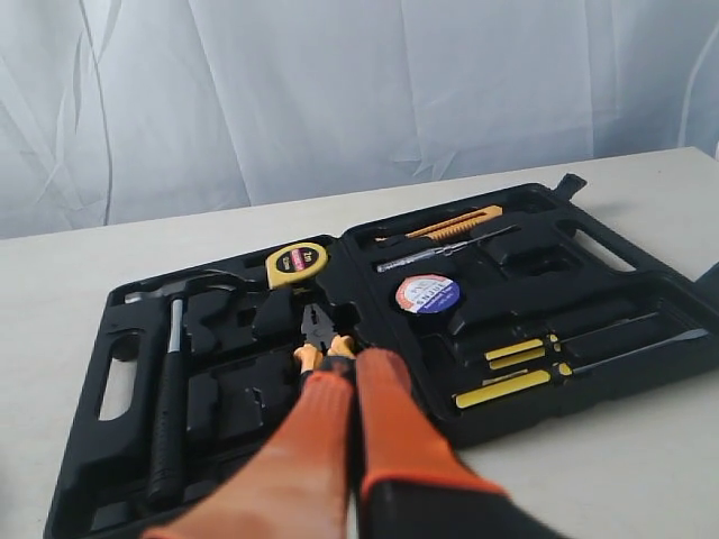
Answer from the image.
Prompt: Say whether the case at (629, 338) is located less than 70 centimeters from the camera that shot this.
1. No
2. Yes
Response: 2

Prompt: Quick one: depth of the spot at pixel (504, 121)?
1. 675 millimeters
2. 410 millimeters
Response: 1

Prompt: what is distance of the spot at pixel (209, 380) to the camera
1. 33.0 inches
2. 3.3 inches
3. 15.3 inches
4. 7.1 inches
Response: 3

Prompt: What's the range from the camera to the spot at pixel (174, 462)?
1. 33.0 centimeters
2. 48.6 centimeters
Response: 1

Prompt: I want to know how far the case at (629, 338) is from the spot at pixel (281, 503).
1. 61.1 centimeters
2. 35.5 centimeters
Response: 2

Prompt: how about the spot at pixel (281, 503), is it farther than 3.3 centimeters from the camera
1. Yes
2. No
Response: 1

